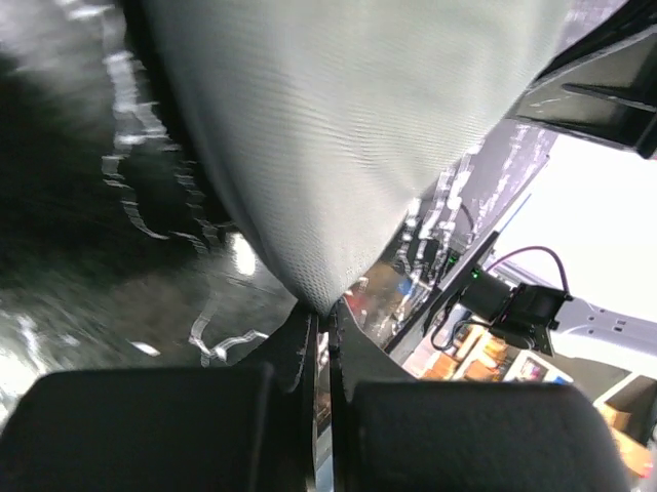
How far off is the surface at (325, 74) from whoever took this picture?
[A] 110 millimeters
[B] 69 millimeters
[A] 110 millimeters
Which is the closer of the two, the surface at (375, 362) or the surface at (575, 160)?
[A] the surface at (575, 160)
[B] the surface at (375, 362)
[B] the surface at (375, 362)
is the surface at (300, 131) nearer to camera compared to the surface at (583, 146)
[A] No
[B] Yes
[B] Yes
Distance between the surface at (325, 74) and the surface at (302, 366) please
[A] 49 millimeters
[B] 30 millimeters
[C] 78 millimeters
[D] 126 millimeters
[C] 78 millimeters
